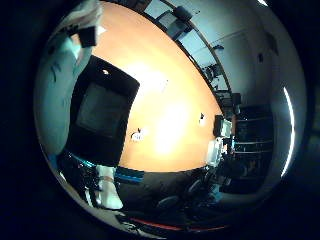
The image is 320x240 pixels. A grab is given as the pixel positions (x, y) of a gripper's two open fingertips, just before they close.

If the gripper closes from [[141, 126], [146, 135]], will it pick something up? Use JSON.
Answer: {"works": false, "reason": "slips"}

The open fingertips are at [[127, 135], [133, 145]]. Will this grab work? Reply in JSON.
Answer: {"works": false, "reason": "slips"}

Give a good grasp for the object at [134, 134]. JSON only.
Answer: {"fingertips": [[136, 130], [140, 141]]}

